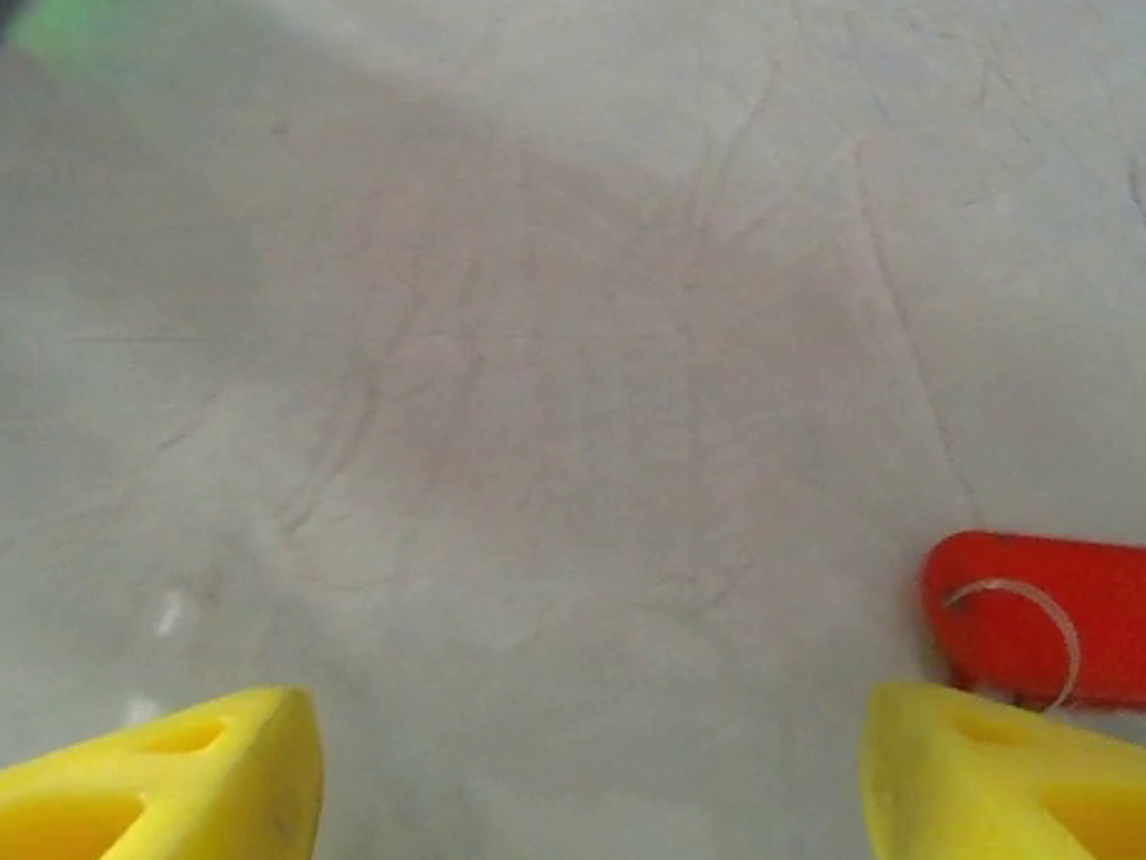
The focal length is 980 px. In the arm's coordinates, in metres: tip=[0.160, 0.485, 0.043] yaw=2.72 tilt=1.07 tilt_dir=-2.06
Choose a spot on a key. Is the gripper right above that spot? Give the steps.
Key: pixel (1097, 621)
Going straight down, the gripper lands at: (561, 799)
Gap right in the image ~ 0.068 m
Gap up in the image ~ 0.021 m
Image right, in the arm's axes = (cos(yaw), sin(yaw)) = (cos(2.72), sin(2.72)) = (-0.912, 0.409)
Image up, in the arm's axes = (-sin(yaw), cos(yaw)) = (-0.409, -0.912)
Move = gap right * image right + gap up * image up = 0.068 * (-0.912, 0.409) + 0.021 * (-0.409, -0.912) = (-0.071, 0.009) m
New position = tip + move = (0.160, 0.485) + (-0.071, 0.009) = (0.089, 0.494) m
Length of the move = sqrt((-0.071)**2 + 0.009**2) = 0.072 m
Lined up (within 0.02 m)? 0.072 >= 0.02, so no
